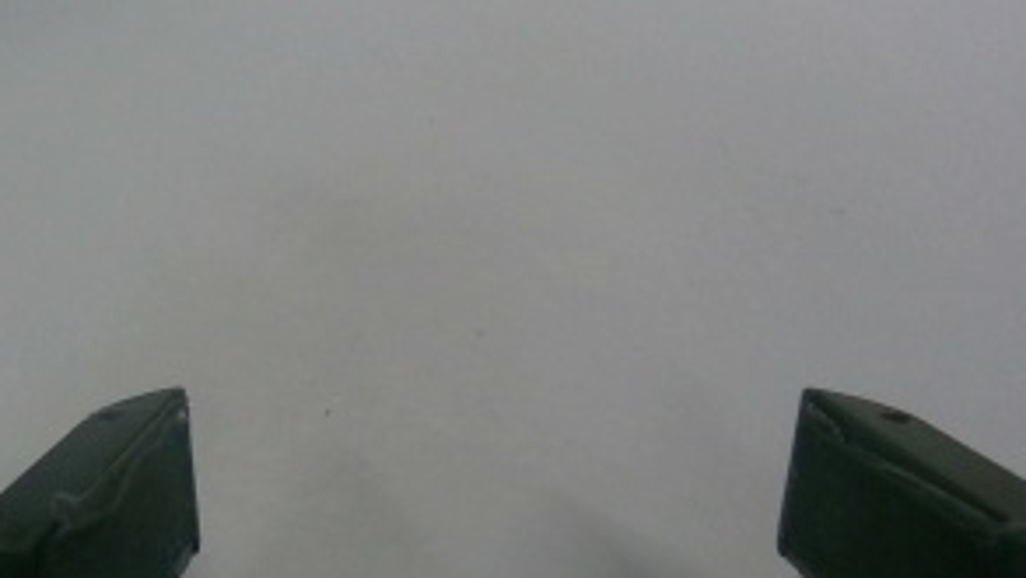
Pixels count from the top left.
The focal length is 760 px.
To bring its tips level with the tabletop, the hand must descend 1.8 centimeters.
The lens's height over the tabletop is 11.7 centimeters.
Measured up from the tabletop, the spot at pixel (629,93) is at 0.0 centimeters.
